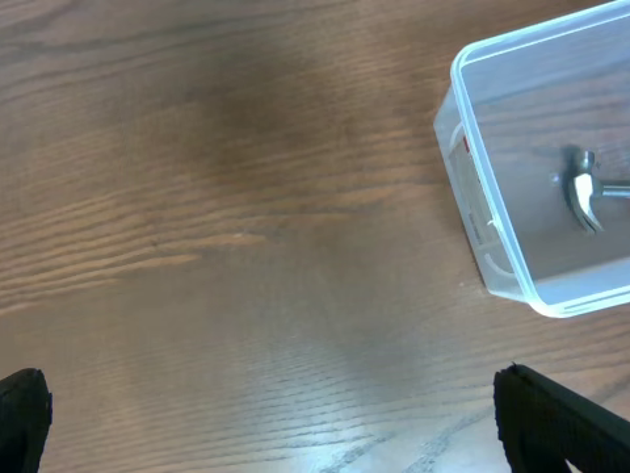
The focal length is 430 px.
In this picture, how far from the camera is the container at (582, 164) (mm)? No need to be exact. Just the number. 379
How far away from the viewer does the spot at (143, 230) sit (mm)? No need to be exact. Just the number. 377
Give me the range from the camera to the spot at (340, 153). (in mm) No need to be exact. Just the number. 383
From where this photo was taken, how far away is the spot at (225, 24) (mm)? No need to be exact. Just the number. 400
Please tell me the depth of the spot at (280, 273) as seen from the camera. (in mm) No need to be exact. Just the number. 371
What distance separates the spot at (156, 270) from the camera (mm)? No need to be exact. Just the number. 372
